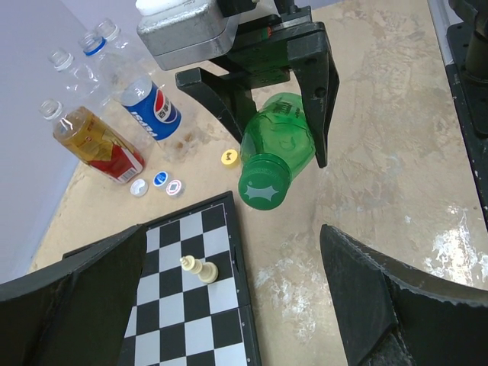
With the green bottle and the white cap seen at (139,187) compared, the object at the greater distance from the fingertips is the white cap.
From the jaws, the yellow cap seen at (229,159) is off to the left as seen in the photo.
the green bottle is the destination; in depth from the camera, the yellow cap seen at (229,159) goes closer
